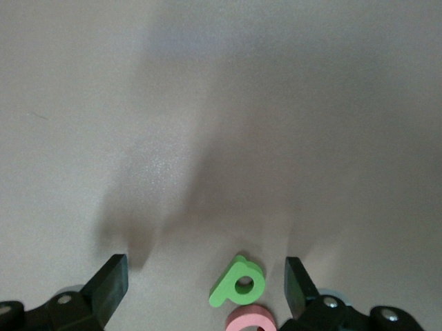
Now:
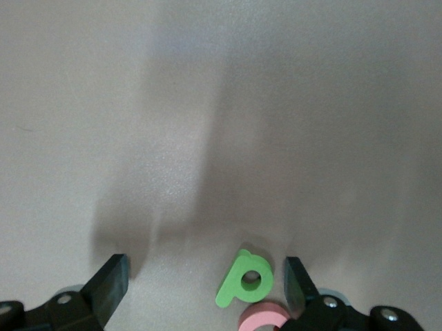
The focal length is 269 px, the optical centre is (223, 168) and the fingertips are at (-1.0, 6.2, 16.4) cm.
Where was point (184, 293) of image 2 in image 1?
[180, 292]
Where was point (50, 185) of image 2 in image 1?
[60, 174]
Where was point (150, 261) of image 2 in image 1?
[149, 257]
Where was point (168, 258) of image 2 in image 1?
[166, 255]
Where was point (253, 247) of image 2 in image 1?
[248, 254]
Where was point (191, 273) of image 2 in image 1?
[188, 272]
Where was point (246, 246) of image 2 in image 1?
[243, 252]
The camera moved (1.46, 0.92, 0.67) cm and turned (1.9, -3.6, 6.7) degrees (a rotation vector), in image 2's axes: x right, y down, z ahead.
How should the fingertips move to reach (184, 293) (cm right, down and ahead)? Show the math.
Same point in image 1: (180, 292)
Lens distortion: small
With the camera's turn undone = (180, 292) rotated by (-1.9, 3.6, -6.7) degrees = (212, 305)
Shift in x = 212 - 184 = 28 px
Pixels from centre = 212 - 223 = -11 px
Depth = (focal length × move right - pixels from centre × move ahead) / shift = (269 × 1.46 - (-11) × 0.67) / 28 = (392.74 - (-7.37)) / 28 = 400.11 / 28 = 14.3 cm
Right of the camera = (x - centre x) × depth / focal length = (184 - 223) × 14.3 / 269 = -2.1 cm
Down from the camera = (y - centre y) × depth / focal length = (293 - 168) × 14.3 / 269 = 6.6 cm
Offset = (right, down, depth) - fingertips = (-2.1, 6.6, 14.3) - (-1.0, 6.2, 16.4) = (-1.1, 0.4, -2.1) cm
Between the fingers? yes
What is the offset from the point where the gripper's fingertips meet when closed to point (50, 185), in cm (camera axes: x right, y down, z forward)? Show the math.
Same point in image 1: (60, 174)
Lens distortion: small
With the camera's turn undone = (60, 174) rotated by (-1.9, 3.6, -6.7) degrees = (84, 200)
Shift in x = 84 - 50 = 34 px
Pixels from centre = 84 - 223 = -139 px
Depth = (focal length × move right - pixels from centre × move ahead) / shift = (269 × 1.46 - (-139) × 0.67) / 34 = (392.74 - (-93.13)) / 34 = 485.87 / 34 = 14.3 cm
Right of the camera = (x - centre x) × depth / focal length = (50 - 223) × 14.3 / 269 = -9.2 cm
Down from the camera = (y - centre y) × depth / focal length = (185 - 168) × 14.3 / 269 = 0.9 cm
Offset = (right, down, depth) - fingertips = (-9.2, 0.9, 14.3) - (-1.0, 6.2, 16.4) = (-8.2, -5.3, -2.1) cm
Between the fingers? no
